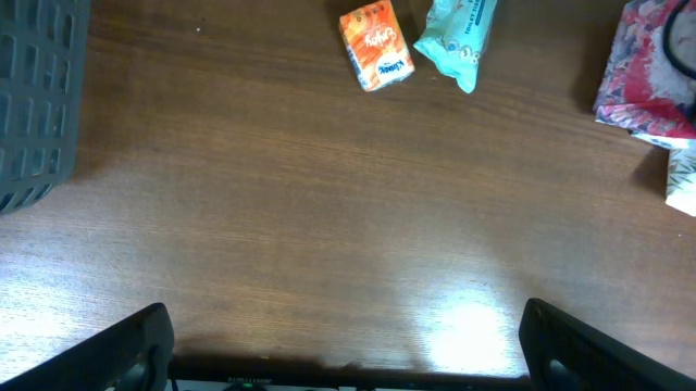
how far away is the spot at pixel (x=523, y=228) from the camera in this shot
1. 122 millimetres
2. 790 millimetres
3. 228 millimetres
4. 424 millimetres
4. 424 millimetres
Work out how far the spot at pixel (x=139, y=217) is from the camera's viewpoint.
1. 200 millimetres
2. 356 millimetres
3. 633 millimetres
2. 356 millimetres
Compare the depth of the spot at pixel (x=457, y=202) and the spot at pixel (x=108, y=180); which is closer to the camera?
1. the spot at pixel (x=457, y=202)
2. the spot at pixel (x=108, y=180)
2. the spot at pixel (x=108, y=180)
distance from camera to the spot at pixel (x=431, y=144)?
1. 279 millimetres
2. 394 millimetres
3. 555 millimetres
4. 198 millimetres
2. 394 millimetres
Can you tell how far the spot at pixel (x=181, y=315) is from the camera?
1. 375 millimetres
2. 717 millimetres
1. 375 millimetres
